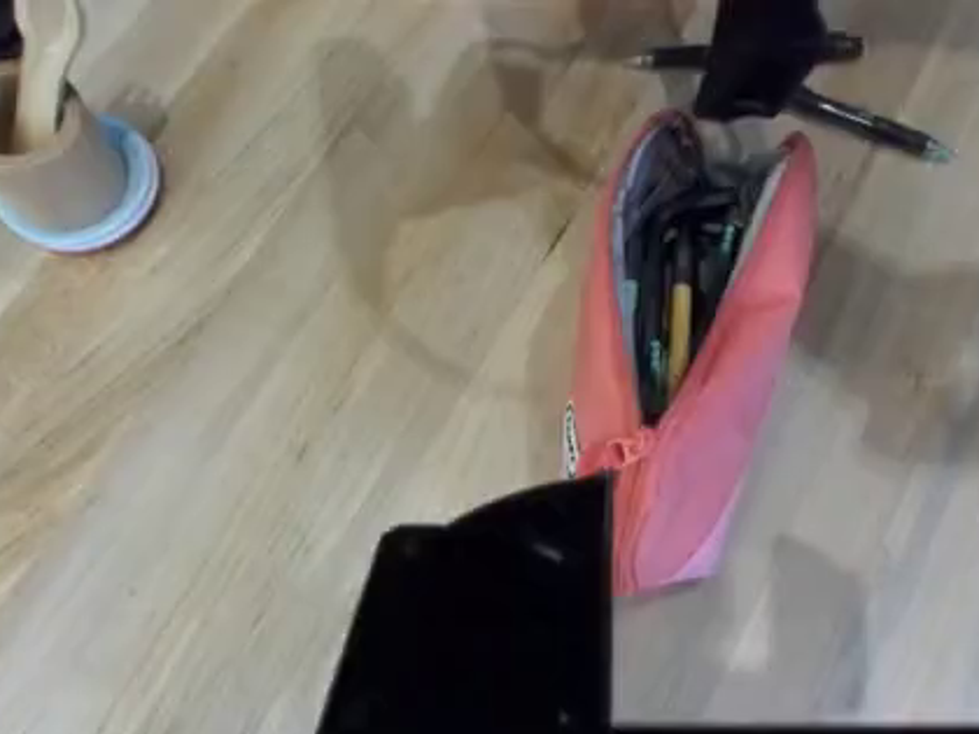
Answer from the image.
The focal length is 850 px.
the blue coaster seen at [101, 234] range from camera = 0.438 m
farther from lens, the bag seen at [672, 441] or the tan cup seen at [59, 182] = The tan cup
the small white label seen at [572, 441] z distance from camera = 0.404 m
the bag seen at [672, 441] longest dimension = 0.223 m
